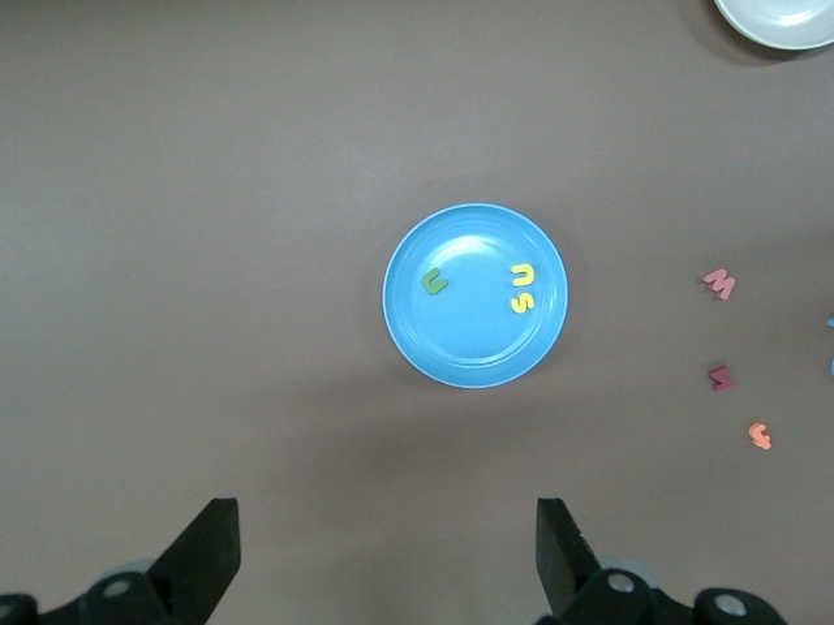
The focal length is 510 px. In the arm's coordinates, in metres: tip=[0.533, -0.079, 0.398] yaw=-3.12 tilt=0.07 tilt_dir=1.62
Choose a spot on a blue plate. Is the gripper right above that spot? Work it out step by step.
Blue plate: at (476, 279)
Spot straight below the gripper: (410, 318)
Error right in the image ≈ 0.073 m
Error up in the image ≈ 0.040 m
Image right, in the arm's axes = (cos(yaw), sin(yaw)) = (cos(-3.12), sin(-3.12)) = (-1.000, -0.022)
Image up, in the arm's axes = (-sin(yaw), cos(yaw)) = (0.022, -1.000)
Move = error right * image right + error up * image up = 0.073 * (-1.000, -0.022) + 0.040 * (0.022, -1.000) = (-0.072, -0.042) m
Goal = tip + move = (0.533, -0.079) + (-0.072, -0.042) = (0.461, -0.121) m
Length of the move = sqrt((-0.072)^2 + (-0.042)^2) = 0.083 m
Lined up (within 0.02 m)? 0.083 >= 0.02, so no
